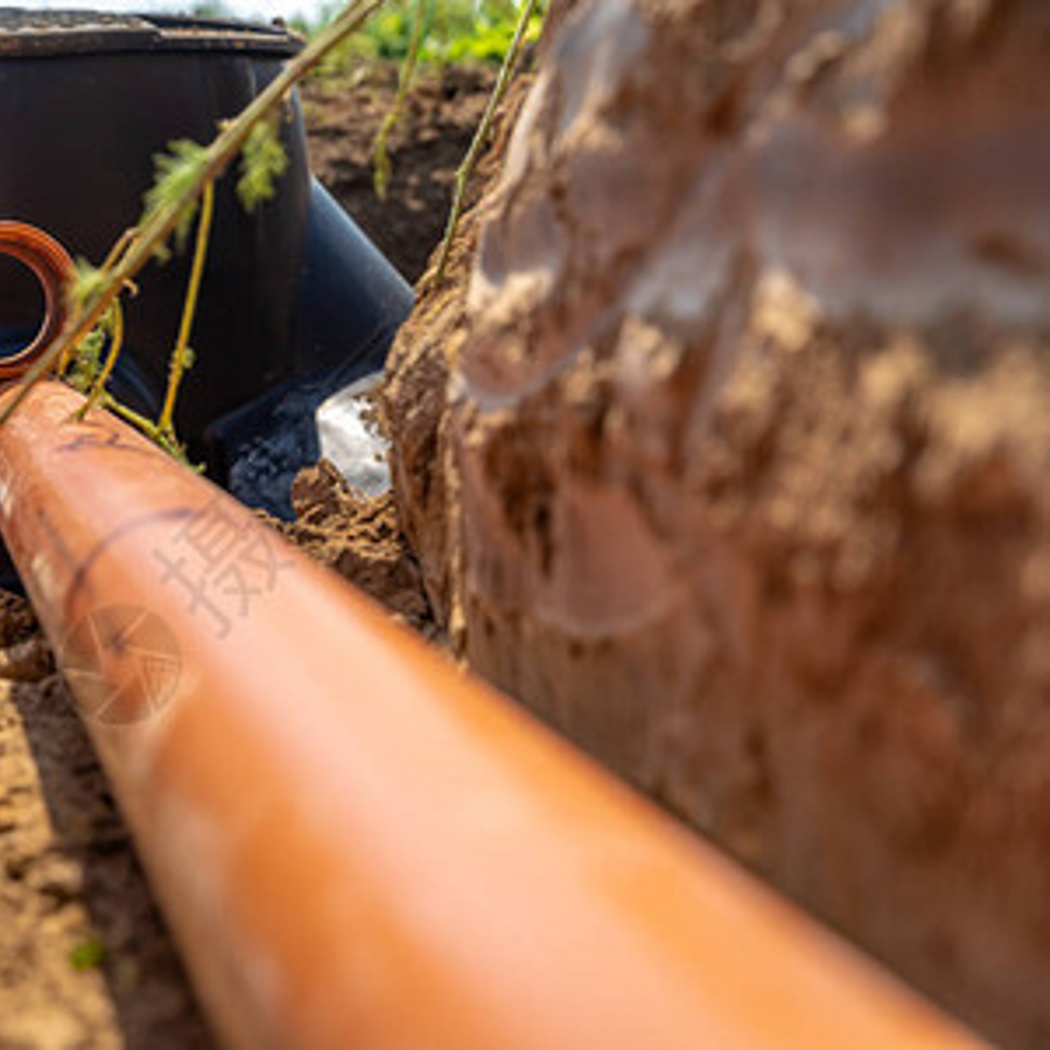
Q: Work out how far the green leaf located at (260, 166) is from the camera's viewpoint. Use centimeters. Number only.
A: 107.9
